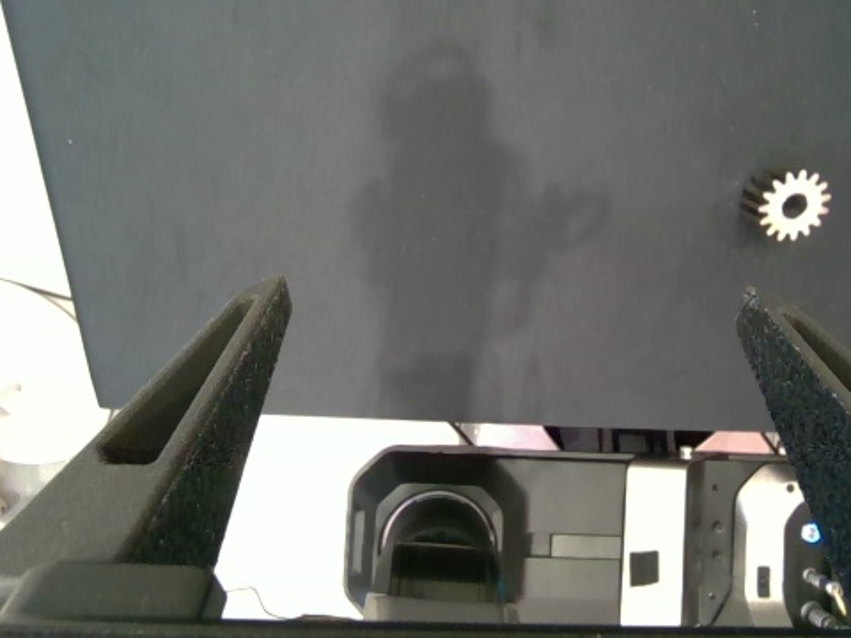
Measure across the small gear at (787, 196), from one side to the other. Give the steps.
Physical size ≈ 3.9 cm
Opposite edges: (787, 172), (787, 238)
Size in the image = 238 − 172 = 66 px
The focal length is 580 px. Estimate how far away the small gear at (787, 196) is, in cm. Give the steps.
Depth = focal length × physical size / size in the image = 580 × 3.9 / 66 = 34.3 cm
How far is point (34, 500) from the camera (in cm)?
6.9
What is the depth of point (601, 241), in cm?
37.0
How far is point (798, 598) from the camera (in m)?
0.503
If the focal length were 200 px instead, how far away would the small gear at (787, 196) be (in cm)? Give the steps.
Depth = focal length × physical size / size in the image = 200 × 3.9 / 66 = 11.8 cm
